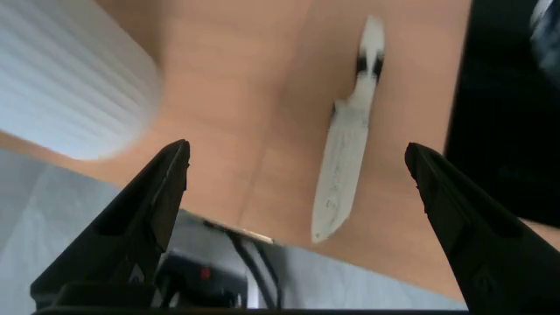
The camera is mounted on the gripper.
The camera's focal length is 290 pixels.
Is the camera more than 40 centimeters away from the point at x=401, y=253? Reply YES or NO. NO
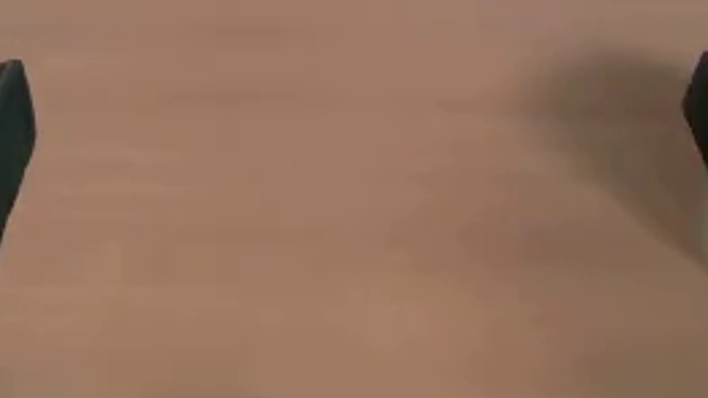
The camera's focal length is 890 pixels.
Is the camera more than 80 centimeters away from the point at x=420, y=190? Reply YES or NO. NO
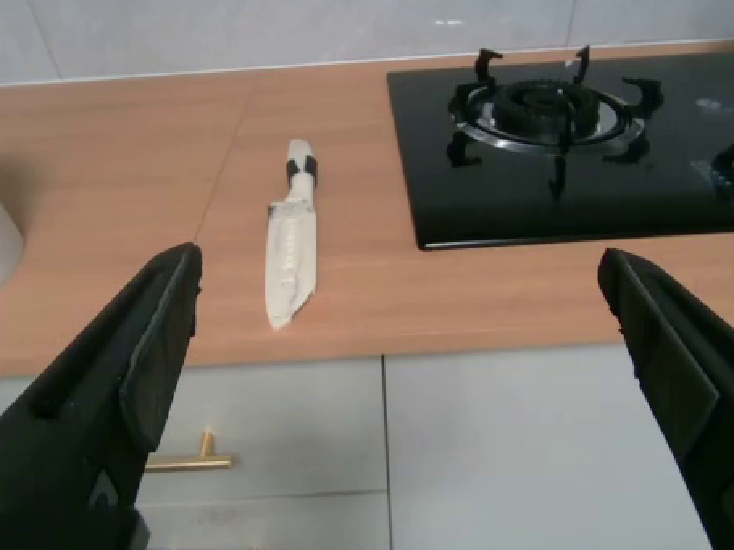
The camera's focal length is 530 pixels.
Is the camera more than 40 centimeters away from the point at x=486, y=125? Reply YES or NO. YES
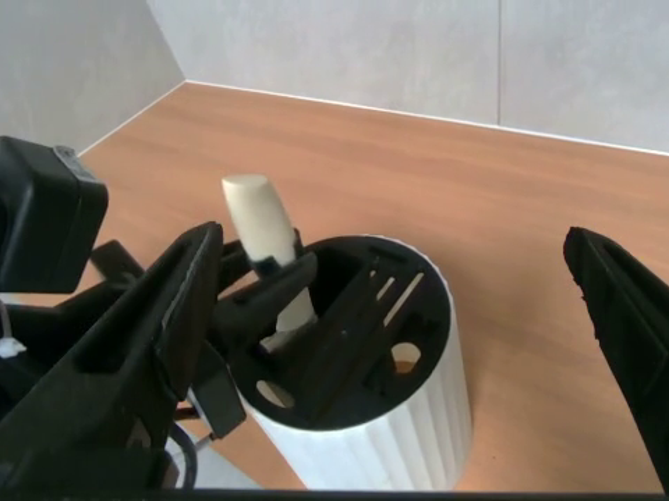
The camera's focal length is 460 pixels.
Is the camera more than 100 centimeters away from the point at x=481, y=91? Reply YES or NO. NO
